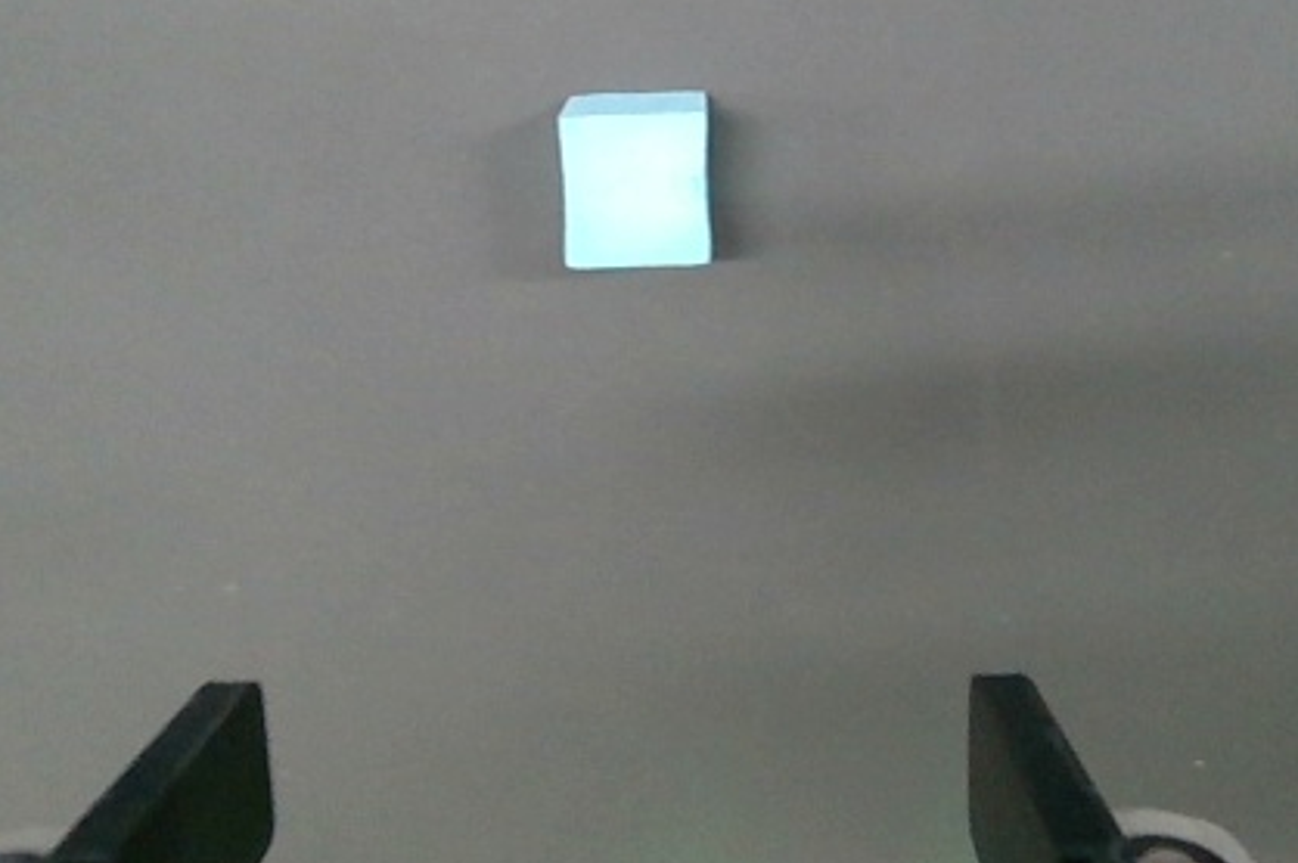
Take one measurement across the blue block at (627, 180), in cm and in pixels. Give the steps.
Real span ≈ 5.6 cm
Edges: (564, 182), (707, 178)
Span in pixels = √((707 - 564)² + (182 - 178)²) = 143 px
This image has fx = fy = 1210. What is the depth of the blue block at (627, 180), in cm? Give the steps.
Distance from the camera = focal length · real span / span in pixels = 1210 · 5.6 / 143 = 47.4 cm
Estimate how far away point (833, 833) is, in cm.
63.5
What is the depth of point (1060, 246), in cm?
54.2
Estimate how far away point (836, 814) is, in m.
0.632
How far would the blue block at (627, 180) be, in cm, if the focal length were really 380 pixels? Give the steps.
Distance from the camera = focal length · real span / span in pixels = 380 · 5.6 / 143 = 14.9 cm
